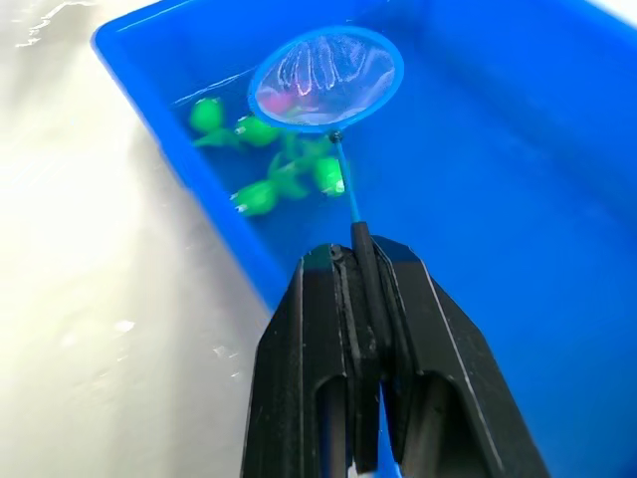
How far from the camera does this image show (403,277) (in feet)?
0.226

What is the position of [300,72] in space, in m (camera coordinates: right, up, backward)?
(-0.009, 0.079, -0.186)

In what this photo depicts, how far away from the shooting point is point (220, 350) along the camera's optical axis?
7.74 inches

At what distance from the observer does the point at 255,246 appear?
144mm

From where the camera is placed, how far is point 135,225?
0.235m

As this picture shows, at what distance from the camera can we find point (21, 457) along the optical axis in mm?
181

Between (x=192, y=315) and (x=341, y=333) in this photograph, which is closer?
(x=341, y=333)

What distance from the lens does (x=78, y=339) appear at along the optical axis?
0.206 metres

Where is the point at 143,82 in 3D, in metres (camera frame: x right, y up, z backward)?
(-0.082, 0.072, -0.181)

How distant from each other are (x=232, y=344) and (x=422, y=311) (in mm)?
153

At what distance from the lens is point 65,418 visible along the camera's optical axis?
0.187 metres

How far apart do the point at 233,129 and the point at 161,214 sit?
0.068 m

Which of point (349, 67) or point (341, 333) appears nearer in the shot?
point (341, 333)

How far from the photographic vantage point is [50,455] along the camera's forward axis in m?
0.180

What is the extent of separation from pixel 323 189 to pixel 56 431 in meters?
0.175

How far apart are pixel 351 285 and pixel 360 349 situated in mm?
14

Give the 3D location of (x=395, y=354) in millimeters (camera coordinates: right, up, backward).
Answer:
(12, -19, -61)

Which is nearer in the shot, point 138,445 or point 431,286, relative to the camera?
point 431,286

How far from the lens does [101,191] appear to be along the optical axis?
0.818 ft

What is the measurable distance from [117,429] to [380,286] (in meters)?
0.177

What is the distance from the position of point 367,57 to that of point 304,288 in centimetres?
14.7
